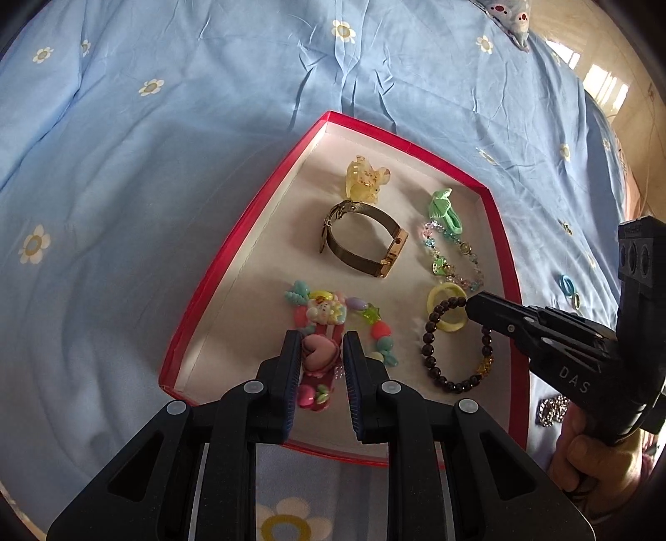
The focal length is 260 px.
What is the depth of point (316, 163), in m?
0.219
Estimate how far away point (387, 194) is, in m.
0.223
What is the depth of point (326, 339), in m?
0.118
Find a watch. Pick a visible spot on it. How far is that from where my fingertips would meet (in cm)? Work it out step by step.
Where the fingertips would meet: at (320, 340), depth ≈ 13.1 cm
Watch: at (378, 269), depth ≈ 16.0 cm
Forward = object depth - fingertip depth = 16.0 - 13.1 = 2.9 cm
Right of the fingertips ≈ 3.6 cm
Down from the fingertips ≈ -3.7 cm
Straight-line distance = √(forward² + right² + down²) = √(2.9² + 3.6² + (-3.7)²) = 5.9 cm
